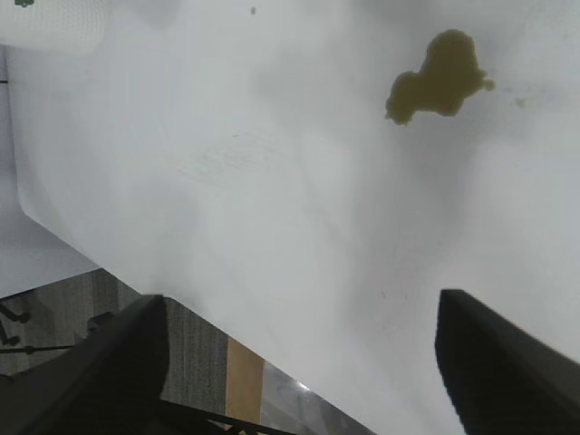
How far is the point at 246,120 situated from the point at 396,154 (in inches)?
5.80

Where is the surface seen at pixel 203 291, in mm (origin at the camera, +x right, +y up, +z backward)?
(-93, -88, -485)

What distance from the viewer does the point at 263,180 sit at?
413 mm

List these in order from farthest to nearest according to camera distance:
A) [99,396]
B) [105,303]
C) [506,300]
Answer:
[105,303]
[506,300]
[99,396]

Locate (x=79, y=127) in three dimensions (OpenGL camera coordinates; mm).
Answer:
(-268, 101, -589)

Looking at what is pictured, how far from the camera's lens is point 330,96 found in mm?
353

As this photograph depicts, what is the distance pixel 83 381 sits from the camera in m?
0.079

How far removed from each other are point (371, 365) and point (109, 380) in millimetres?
313

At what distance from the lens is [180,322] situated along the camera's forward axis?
1.959 meters

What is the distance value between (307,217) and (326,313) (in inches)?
3.21

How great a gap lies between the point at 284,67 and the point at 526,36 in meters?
0.179

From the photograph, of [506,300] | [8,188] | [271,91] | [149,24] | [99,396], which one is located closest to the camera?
[99,396]

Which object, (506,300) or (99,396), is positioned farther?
(506,300)

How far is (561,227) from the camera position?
273 millimetres

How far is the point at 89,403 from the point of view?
79 mm

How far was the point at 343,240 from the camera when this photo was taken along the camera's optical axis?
370mm

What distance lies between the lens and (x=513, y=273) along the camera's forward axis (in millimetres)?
294

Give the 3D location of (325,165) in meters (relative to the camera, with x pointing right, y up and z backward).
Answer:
(0.026, 0.033, -0.369)

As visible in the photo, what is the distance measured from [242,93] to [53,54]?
341 mm

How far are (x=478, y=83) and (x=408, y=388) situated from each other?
224 millimetres

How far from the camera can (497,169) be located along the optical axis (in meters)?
0.289

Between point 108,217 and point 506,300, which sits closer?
point 506,300

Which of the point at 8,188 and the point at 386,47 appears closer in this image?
the point at 386,47
